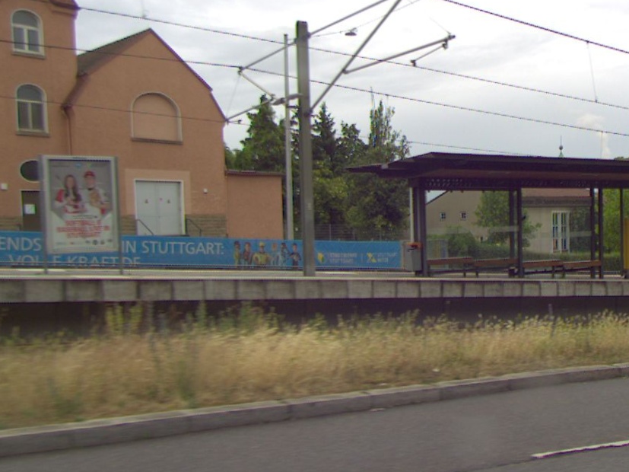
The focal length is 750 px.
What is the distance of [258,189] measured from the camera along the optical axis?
4919 cm

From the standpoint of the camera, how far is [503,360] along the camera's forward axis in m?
9.80

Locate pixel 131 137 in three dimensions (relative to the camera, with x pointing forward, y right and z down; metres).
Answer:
(43.19, -9.86, -5.15)

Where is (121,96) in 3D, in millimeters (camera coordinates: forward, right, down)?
(42930, -10290, -7278)

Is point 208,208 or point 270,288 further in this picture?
point 208,208

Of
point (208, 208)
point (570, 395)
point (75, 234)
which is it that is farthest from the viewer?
point (208, 208)

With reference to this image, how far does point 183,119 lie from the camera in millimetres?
45431

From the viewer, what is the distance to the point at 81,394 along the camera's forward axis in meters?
7.27

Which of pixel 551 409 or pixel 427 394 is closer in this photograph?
pixel 551 409

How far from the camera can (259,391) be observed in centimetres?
788

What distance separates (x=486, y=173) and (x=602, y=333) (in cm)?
903

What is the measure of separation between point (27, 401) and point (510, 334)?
6.28 meters

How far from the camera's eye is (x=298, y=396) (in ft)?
24.9

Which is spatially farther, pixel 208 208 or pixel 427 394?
pixel 208 208

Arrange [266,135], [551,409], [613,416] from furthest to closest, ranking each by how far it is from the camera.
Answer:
1. [266,135]
2. [551,409]
3. [613,416]

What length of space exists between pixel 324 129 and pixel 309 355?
64.7 meters

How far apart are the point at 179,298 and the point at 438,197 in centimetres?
5543

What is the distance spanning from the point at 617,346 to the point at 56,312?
31.6ft

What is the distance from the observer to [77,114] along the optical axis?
41.2 m

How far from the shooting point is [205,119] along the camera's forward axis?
46.5 m

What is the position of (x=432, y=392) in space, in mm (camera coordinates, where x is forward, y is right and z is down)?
(8380, 1352, 1711)

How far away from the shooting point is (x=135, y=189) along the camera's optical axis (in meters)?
43.5

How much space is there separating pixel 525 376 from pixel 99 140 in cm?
3612
